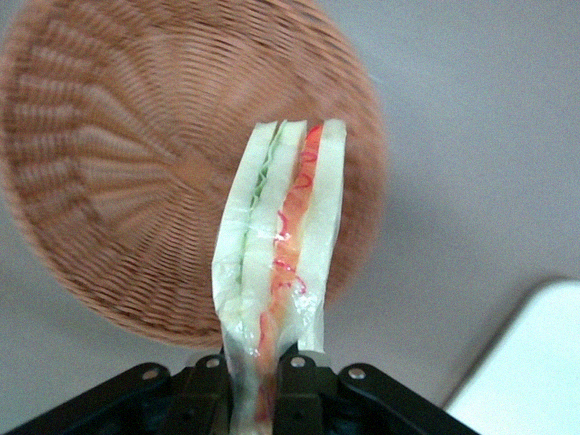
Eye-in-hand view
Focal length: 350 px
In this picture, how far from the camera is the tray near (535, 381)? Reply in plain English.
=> The camera sees the tray near (535, 381) at a depth of 33.8 centimetres.
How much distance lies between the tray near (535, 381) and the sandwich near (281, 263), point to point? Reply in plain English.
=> The 3D distance between the tray near (535, 381) and the sandwich near (281, 263) comes to 34.4 centimetres.
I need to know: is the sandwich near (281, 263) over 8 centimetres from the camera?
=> yes
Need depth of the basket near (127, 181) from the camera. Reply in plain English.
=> Measured from the camera, the basket near (127, 181) is 30.6 centimetres away.
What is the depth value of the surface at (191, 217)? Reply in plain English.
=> From the lens, the surface at (191, 217) is about 31.1 centimetres away.
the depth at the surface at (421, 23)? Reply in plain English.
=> The camera is separated from the surface at (421, 23) by 25.5 centimetres.
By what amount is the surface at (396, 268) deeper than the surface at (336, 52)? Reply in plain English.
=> From the camera, the surface at (396, 268) is more distant than the surface at (336, 52) by 10.2 centimetres.
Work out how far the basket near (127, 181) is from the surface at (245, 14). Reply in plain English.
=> The estimated distance from the surface at (245, 14) to the basket near (127, 181) is 16.9 centimetres.
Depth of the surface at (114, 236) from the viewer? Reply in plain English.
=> The distance from the camera to the surface at (114, 236) is 32.1 centimetres.
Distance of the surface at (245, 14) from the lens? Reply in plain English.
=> Seen from the camera, the surface at (245, 14) lies at a depth of 23.5 centimetres.
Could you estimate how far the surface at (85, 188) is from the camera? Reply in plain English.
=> The surface at (85, 188) appears at a camera distance of 30.9 centimetres.
